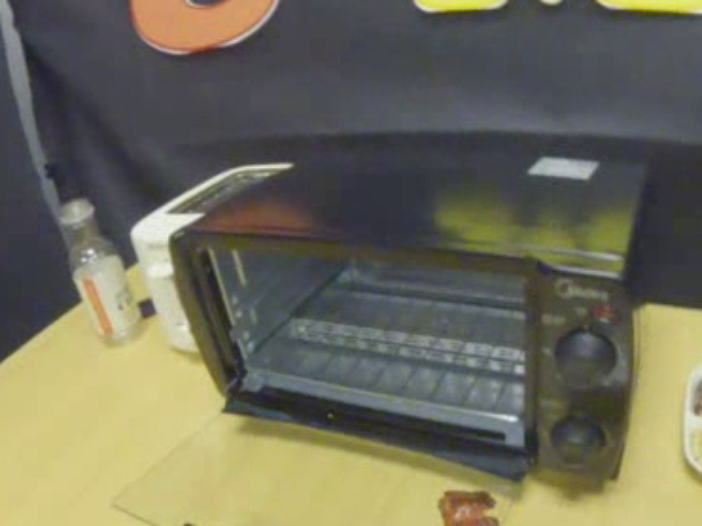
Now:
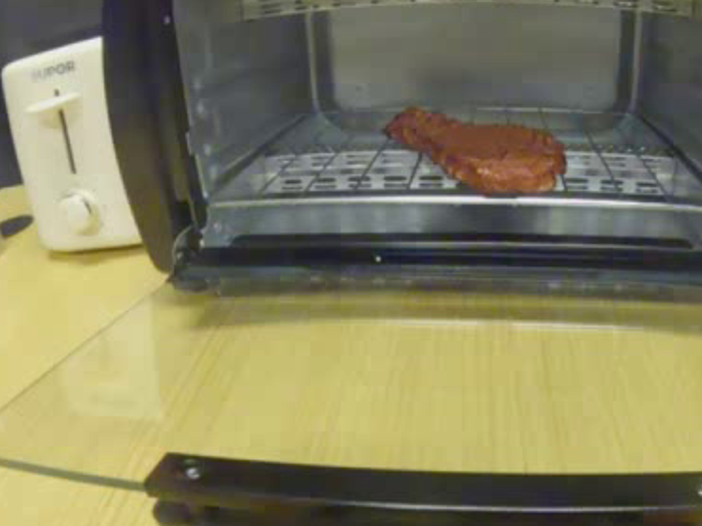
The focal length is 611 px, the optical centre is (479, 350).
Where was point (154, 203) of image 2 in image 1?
[214, 362]
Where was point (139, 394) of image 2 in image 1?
[203, 470]
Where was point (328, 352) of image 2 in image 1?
[296, 466]
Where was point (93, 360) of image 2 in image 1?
[186, 443]
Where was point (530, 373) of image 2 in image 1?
[383, 500]
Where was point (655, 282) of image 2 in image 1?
[469, 460]
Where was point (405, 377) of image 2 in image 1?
[324, 489]
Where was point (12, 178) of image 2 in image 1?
hidden
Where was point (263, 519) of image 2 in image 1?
out of view
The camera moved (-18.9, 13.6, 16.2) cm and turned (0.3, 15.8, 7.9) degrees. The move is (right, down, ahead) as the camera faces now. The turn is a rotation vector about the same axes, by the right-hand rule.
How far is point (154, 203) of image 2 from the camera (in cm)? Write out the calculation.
Match in image 1: (214, 362)
Lens distortion: too large to triangulate
Depth by eye ≈ 24.3 cm
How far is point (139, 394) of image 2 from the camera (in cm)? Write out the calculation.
Match in image 1: (203, 470)
Lens distortion: too large to triangulate
Depth by eye ≈ 22.6 cm
